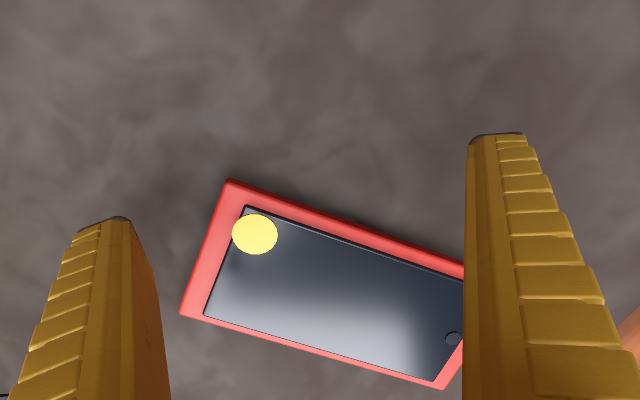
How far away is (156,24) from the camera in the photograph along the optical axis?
0.568 feet

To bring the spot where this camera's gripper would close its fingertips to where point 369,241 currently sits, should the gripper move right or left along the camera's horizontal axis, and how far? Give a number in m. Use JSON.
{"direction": "right", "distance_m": 0.029}

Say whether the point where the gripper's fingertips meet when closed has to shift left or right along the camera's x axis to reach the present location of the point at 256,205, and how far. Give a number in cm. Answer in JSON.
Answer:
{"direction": "left", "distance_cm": 2.2}

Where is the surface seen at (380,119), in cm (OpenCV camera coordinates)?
(2.6, -3.4, 19.3)

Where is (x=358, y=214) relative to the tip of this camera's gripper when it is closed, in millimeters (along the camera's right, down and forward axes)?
(24, 3, 42)

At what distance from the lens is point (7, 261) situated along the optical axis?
21.1 cm

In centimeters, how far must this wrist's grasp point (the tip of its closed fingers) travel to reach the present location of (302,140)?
3.9

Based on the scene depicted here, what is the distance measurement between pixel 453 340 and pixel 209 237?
0.433 ft

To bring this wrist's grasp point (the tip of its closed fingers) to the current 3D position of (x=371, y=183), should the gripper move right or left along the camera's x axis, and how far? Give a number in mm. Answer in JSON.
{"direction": "right", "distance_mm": 29}

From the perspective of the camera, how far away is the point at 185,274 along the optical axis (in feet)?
0.72

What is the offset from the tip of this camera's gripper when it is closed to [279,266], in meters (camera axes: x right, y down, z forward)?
(-0.012, 0.027, 0.039)

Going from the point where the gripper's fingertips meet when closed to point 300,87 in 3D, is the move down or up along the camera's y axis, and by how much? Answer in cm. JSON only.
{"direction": "up", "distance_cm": 5.0}

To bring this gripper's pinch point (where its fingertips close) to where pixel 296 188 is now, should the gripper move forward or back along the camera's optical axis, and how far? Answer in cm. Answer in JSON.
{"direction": "forward", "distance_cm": 3.5}

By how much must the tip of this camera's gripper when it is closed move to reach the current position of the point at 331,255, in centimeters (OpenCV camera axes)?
(1.1, 2.2, 3.8)

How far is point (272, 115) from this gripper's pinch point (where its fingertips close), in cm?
4.7

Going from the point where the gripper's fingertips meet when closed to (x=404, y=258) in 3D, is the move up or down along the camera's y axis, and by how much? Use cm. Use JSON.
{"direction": "down", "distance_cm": 2.4}

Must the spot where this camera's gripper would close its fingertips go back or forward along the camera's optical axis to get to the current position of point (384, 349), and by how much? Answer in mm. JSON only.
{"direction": "forward", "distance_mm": 62}

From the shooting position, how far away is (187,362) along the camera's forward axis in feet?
0.79

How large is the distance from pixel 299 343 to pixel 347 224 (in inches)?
2.69

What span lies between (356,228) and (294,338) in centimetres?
6.6
